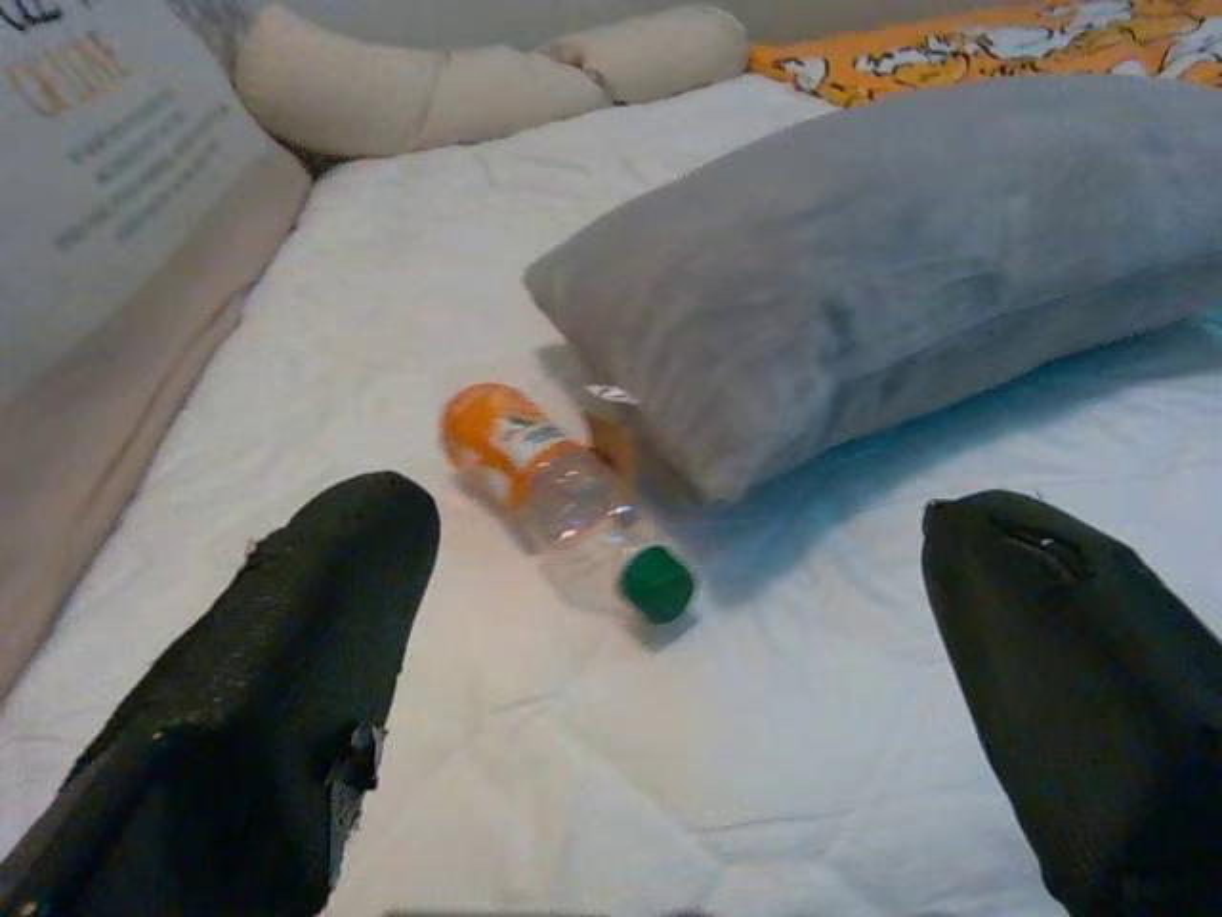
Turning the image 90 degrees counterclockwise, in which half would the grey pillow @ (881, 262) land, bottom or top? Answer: Top
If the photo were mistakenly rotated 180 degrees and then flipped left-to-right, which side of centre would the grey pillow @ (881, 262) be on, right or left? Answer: Right
